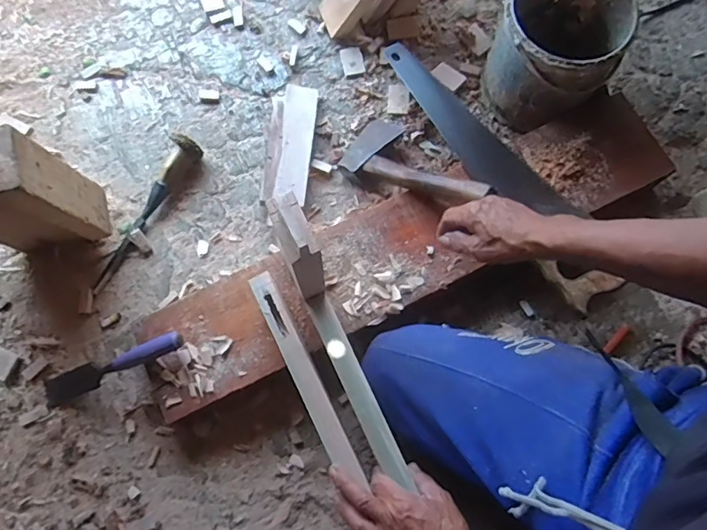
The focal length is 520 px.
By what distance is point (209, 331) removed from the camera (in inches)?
28.32

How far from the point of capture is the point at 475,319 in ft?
2.64

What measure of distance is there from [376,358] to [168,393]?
0.28 metres

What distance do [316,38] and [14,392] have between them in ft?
2.41

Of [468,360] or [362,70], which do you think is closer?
[468,360]

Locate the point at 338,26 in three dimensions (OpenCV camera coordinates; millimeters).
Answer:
(-26, -407, 883)

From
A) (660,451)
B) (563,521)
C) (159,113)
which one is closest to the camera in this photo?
(660,451)

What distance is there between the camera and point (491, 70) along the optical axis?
32.32 inches

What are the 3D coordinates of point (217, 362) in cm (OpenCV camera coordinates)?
(-18.6, 13.4, 70.8)

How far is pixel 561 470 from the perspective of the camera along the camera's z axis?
19.64 inches

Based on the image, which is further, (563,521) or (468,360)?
(468,360)

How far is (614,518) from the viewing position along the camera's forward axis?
422mm

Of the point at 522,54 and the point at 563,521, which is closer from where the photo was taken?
the point at 563,521

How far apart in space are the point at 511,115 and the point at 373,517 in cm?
62.3

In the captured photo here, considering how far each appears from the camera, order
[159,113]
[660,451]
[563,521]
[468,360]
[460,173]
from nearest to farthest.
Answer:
[660,451]
[563,521]
[468,360]
[460,173]
[159,113]

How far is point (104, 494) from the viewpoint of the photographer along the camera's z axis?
0.72 metres

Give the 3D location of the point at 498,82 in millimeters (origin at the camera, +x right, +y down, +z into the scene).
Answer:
(226, -285, 810)

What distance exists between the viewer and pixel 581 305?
2.315ft

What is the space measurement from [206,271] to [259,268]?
0.11 meters

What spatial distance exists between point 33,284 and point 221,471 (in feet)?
1.30

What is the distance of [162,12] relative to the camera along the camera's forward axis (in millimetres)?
922

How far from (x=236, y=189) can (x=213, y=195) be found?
1.52 inches

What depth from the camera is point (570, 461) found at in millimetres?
495
